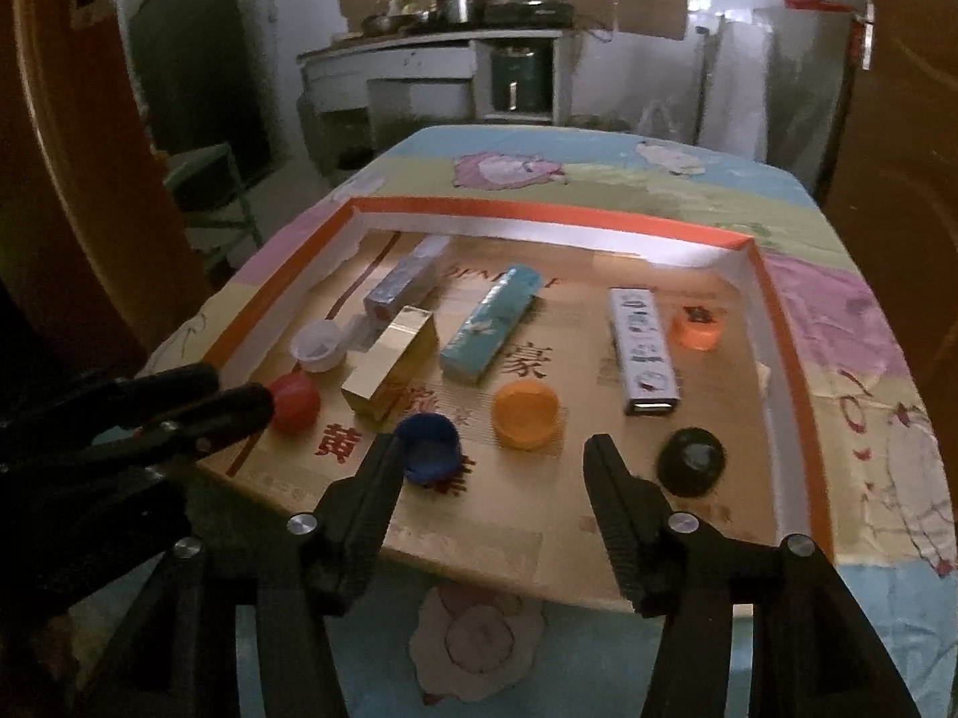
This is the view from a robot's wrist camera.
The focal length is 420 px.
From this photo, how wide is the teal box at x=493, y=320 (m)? 0.024 m
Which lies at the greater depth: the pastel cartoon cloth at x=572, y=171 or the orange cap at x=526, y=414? the pastel cartoon cloth
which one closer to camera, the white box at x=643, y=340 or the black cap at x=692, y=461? the black cap
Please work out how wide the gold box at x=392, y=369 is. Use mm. 26 mm
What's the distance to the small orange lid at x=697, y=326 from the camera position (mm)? 204 mm
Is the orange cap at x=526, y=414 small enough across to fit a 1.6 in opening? yes
